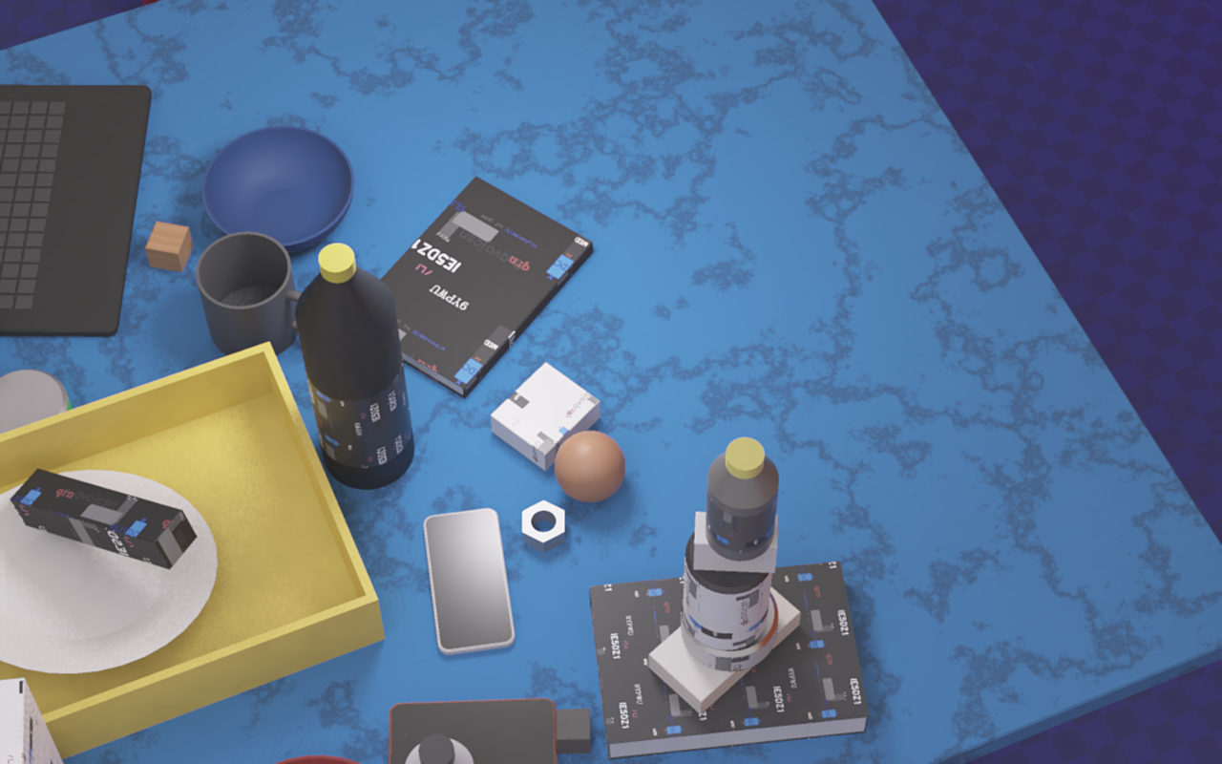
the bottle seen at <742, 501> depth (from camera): 195 centimeters.
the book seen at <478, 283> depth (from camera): 246 centimeters.
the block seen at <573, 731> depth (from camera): 218 centimeters.
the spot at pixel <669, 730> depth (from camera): 218 centimeters.
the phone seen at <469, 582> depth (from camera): 229 centimeters.
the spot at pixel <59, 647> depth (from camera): 220 centimeters.
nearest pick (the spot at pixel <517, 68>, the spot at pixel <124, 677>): The spot at pixel <124, 677>.
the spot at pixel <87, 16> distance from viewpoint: 370 centimeters.
